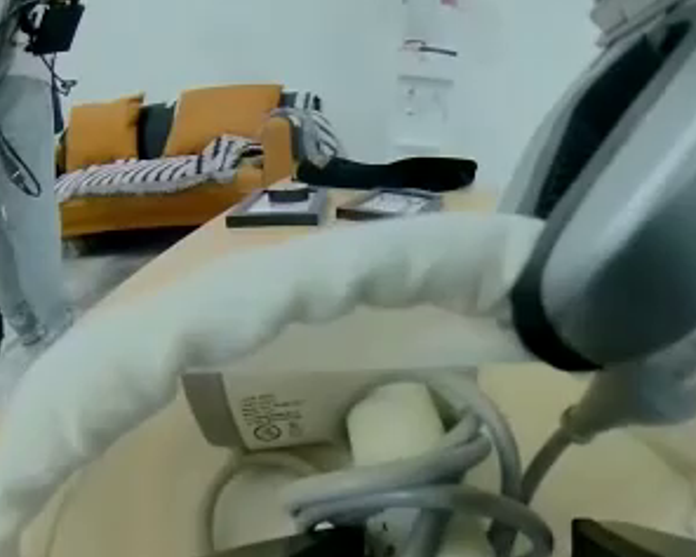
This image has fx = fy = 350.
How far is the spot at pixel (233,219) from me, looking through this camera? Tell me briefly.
It's about 0.45 m away.
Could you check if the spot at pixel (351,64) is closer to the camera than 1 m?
Nope.
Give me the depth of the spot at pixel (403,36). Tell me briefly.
1.40 m.
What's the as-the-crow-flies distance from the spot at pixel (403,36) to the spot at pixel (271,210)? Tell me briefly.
It's about 1.34 m.
